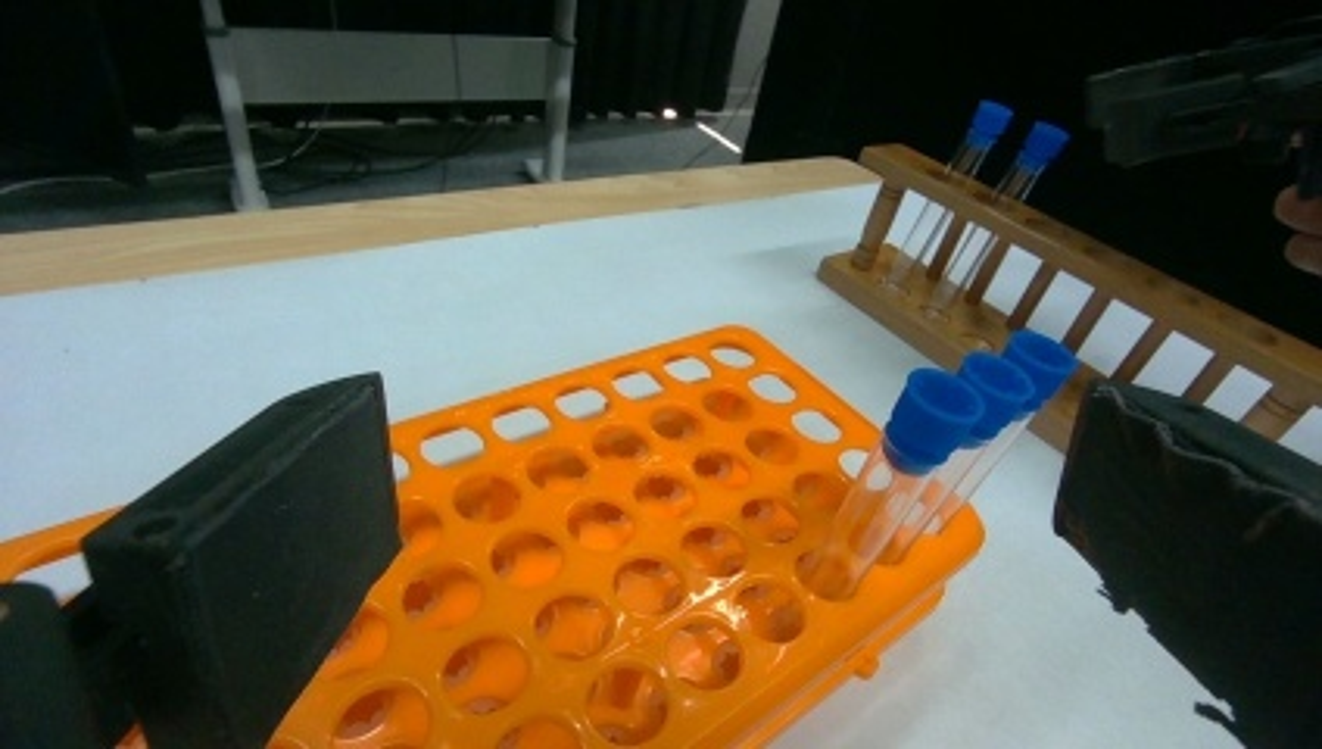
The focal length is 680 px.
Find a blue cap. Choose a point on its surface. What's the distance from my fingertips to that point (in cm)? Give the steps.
Where the fingertips would meet: pixel (718, 420), depth ≈ 11.4 cm
Blue cap: pixel (940, 407), depth ≈ 14.3 cm
Forward = object depth - fingertip depth = 14.3 - 11.4 = 2.9 cm
Right of the fingertips ≈ 5.0 cm
Down from the fingertips ≈ -0.1 cm
Distance = √(forward² + right² + down²) = √(2.9² + 5.0² + (-0.1)²) = 5.8 cm
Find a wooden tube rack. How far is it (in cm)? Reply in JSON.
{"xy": [1245, 344], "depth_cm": 26.4}
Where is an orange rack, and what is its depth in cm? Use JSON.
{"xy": [590, 616], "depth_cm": 16.7}
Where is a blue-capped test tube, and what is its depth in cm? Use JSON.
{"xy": [993, 117], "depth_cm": 33.3}
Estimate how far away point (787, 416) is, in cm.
23.5
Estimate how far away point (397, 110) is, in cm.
202.9
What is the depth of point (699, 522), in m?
0.192
